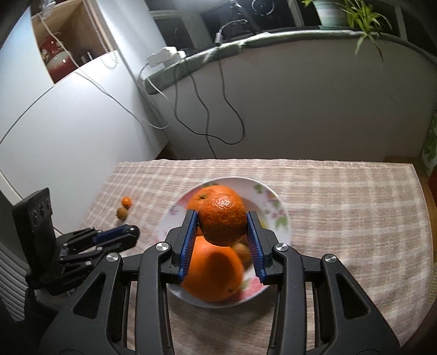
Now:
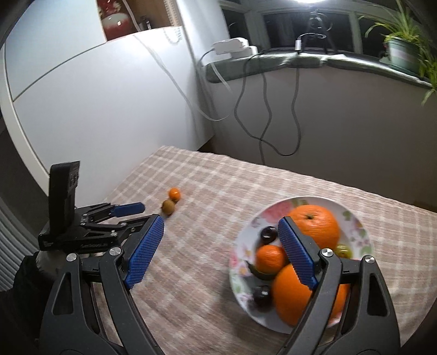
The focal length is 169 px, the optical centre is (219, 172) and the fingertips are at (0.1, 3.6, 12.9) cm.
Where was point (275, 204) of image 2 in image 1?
[189, 191]
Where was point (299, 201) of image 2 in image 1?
[210, 184]
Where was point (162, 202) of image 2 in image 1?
[119, 211]
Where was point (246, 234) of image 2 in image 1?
[166, 221]
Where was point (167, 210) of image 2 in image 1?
[122, 216]
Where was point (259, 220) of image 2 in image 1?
[176, 208]
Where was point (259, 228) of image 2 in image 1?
[177, 215]
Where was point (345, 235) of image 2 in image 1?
[259, 209]
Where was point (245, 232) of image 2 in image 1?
[165, 220]
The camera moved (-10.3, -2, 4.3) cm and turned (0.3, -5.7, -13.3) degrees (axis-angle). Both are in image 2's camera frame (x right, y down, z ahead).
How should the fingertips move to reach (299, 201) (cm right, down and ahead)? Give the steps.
In image 1: (210, 184)
Lens distortion: too large to triangulate
Depth by eye ≈ 21.4 cm
Right of the camera ≈ 11.1 cm
Down from the camera ≈ 4.0 cm
Offset = (right, down, depth) − fingertips = (11.1, 4.0, 21.4) − (0.1, 3.6, 12.9) = (11.0, 0.4, 8.5) cm
Between the fingers? no
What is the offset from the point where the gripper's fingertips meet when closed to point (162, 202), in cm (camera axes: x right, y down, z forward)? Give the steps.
In image 1: (119, 211)
Lens distortion: too large to triangulate
Depth by eye ≈ 32.7 cm
Right of the camera ≈ -11.7 cm
Down from the camera ≈ 6.2 cm
Offset = (right, down, depth) − fingertips = (-11.7, 6.2, 32.7) − (0.1, 3.6, 12.9) = (-11.8, 2.6, 19.8) cm
Between the fingers? no
